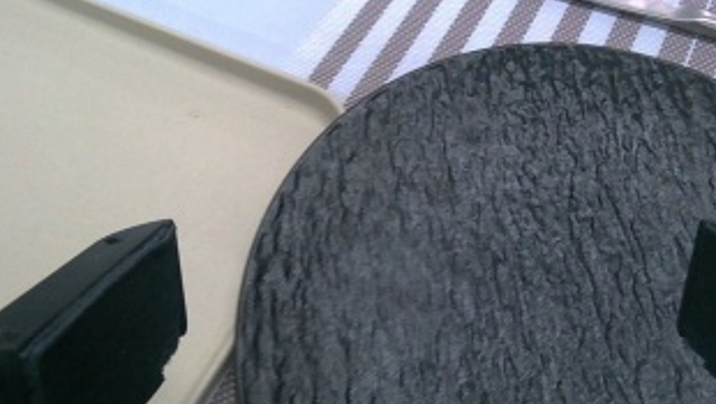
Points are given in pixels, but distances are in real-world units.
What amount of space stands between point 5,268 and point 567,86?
23.8 cm

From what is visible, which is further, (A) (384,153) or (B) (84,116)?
(B) (84,116)

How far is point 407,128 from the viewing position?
0.637 feet

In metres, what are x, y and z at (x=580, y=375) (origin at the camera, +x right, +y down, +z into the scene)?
(0.070, 0.055, 0.154)

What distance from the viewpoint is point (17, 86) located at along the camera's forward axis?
10.15 inches

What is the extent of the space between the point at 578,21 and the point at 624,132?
0.241 ft

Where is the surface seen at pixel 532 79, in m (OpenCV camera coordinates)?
(0.069, -0.048, 0.194)

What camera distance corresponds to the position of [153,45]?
255mm

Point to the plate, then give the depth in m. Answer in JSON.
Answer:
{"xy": [518, 275], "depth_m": 0.170}

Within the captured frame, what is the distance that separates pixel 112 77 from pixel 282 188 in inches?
5.02

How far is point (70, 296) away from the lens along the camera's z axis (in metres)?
0.067

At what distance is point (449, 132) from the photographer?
19.2 centimetres

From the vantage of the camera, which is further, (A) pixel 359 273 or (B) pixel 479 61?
(B) pixel 479 61

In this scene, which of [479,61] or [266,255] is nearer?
[266,255]

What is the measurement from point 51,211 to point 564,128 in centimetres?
21.6

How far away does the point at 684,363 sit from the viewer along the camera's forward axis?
151mm

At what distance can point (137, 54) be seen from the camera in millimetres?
257

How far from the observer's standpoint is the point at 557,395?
15.2 centimetres
